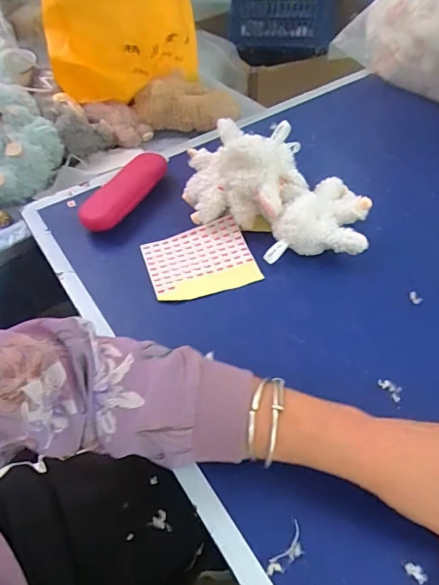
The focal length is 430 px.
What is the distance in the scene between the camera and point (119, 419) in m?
0.318

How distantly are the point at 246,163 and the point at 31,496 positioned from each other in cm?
41.1

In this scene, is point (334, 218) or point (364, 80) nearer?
point (334, 218)

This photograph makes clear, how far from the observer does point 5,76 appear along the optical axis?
0.631 meters

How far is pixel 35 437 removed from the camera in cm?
28.1

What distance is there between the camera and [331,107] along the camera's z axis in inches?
27.25

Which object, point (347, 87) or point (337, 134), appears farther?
point (347, 87)

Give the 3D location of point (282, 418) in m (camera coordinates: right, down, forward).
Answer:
(0.046, 0.093, 0.317)

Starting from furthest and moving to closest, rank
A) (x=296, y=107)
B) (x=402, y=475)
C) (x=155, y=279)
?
(x=296, y=107)
(x=155, y=279)
(x=402, y=475)

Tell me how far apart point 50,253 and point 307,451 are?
363 millimetres

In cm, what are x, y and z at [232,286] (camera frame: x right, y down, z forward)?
(1.5, -0.7, 47.9)

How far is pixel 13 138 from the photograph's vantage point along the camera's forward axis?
57.6cm

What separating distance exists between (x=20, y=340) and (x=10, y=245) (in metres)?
0.312

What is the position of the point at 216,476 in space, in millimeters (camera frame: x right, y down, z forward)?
(-3, 147, 344)

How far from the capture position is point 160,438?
31.8cm

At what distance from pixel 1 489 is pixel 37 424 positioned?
0.232 meters

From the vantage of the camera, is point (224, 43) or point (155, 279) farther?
point (224, 43)

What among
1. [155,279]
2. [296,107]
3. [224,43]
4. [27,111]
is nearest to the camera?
[155,279]

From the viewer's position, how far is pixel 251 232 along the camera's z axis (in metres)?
0.523

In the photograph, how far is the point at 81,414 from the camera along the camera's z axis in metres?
0.307

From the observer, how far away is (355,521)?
0.330 meters

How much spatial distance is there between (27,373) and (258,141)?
351mm

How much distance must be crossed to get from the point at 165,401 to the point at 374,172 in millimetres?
454
